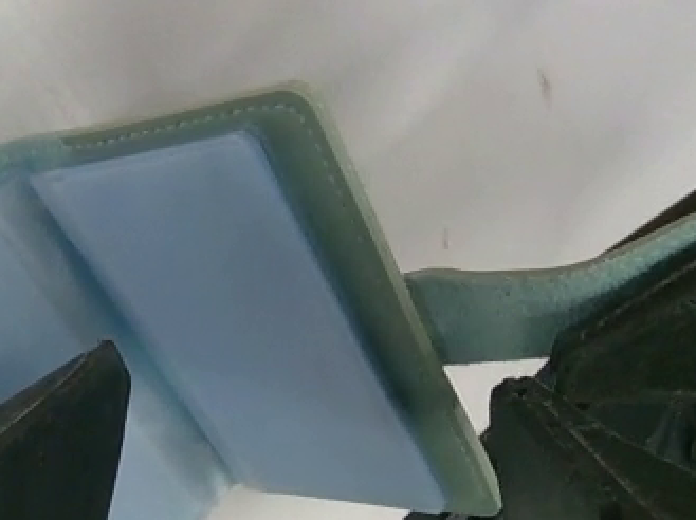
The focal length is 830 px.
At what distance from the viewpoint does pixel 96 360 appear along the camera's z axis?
14.5 centimetres

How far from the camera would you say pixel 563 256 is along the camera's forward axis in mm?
290

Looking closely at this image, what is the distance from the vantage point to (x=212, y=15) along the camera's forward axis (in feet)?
0.650

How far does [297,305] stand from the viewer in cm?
14.8

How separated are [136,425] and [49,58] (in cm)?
8.5

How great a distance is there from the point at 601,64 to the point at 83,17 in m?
0.178

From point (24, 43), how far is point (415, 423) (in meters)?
0.113

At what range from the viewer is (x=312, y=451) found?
0.176 metres

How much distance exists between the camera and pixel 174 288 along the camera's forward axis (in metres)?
0.165

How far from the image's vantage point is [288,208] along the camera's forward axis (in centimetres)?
13.4

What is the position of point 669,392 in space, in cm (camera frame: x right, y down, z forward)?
(5.4, 2.2, 13.8)

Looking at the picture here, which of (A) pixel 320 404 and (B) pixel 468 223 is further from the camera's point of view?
(B) pixel 468 223

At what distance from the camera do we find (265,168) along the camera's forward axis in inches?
5.17

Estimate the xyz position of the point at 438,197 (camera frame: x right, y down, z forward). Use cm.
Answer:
(2.7, -1.9, 25.1)

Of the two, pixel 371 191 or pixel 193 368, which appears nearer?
pixel 193 368

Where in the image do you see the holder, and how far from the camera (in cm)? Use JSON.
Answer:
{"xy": [229, 284], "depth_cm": 15.5}

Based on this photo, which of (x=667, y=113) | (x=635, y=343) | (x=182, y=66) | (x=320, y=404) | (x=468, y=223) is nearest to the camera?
(x=635, y=343)
